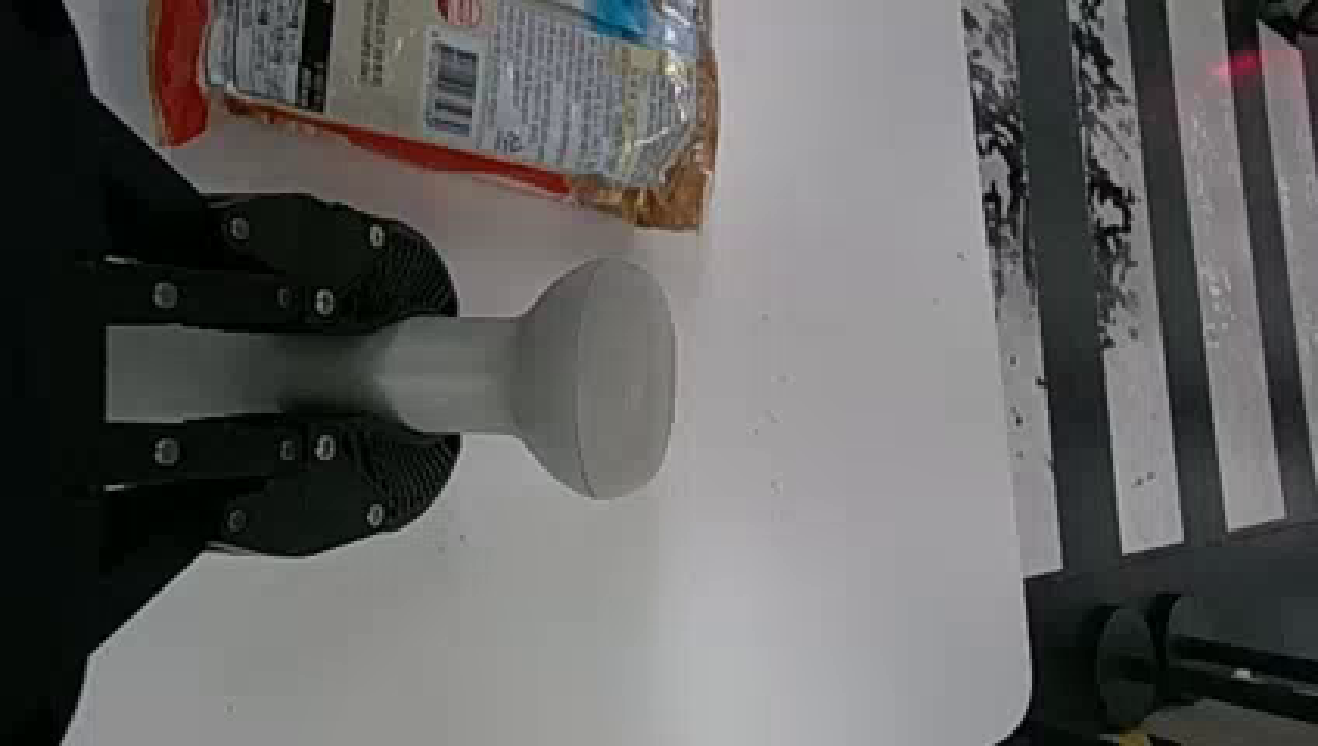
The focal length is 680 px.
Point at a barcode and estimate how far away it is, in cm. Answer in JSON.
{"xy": [455, 63], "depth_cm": 24.2}
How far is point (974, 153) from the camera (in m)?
0.489
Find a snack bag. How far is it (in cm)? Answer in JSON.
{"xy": [551, 94], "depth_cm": 26.0}
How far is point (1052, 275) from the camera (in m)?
1.942
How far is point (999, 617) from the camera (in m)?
0.446
